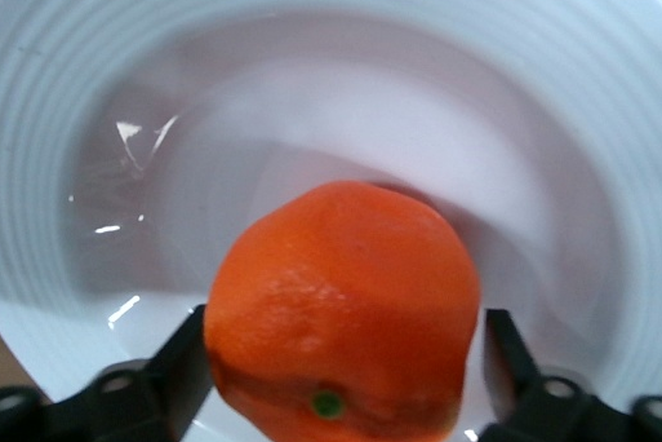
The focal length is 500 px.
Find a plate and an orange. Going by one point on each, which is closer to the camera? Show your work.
Plate: at (256, 26), depth: about 13.6 cm
Orange: at (342, 306), depth: about 10.8 cm
Compare the depths: 10.8 < 13.6
Closer to the camera: orange
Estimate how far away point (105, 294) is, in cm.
17.7
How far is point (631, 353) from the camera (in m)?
0.143
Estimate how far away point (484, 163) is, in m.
0.139
